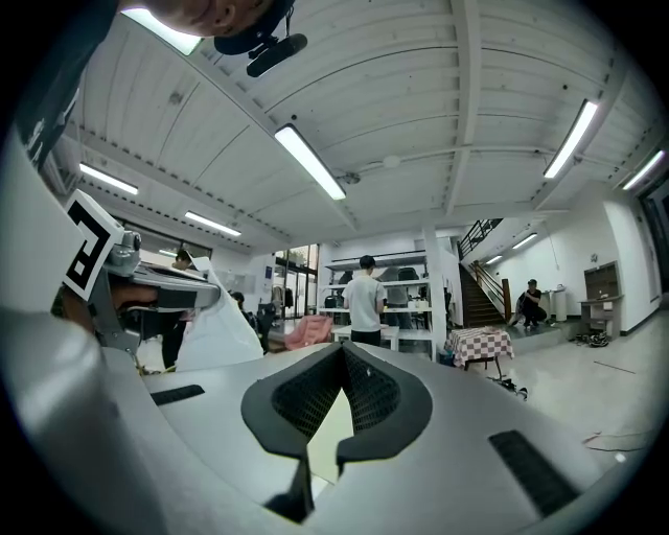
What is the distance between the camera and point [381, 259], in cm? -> It's 256 cm away.
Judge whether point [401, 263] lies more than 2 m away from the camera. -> Yes
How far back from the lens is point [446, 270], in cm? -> It's roughly 418 cm from the lens.
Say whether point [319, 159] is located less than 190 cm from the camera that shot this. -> Yes
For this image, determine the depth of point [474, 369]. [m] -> I'd say 1.73 m.
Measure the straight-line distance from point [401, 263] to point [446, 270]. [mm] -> It comes to 2469 mm.
